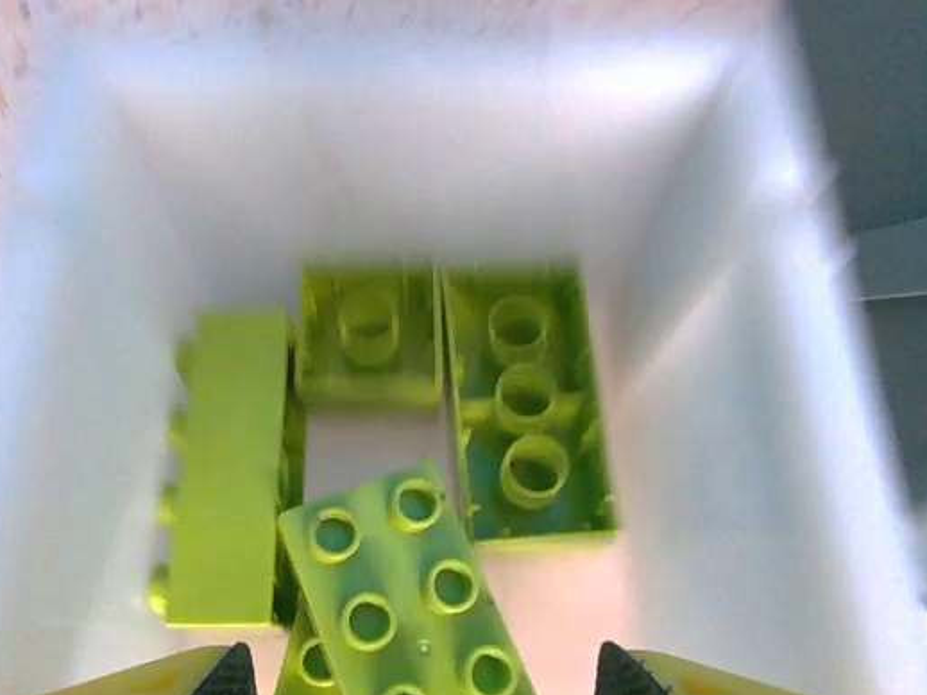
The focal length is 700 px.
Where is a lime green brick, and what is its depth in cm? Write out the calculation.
Position in the image: (371, 321)
Opposite edges: (303, 337), (441, 337)
Apparent size = 441 - 303 = 138 px
Physical size ≈ 3.3 cm
Depth = focal length · physical size / apparent size = 700 · 3.3 / 138 = 16.7 cm
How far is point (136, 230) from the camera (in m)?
0.17
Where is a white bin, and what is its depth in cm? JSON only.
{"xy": [185, 174], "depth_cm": 17.6}
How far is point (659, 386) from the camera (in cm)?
19.5
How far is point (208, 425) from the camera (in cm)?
15.0
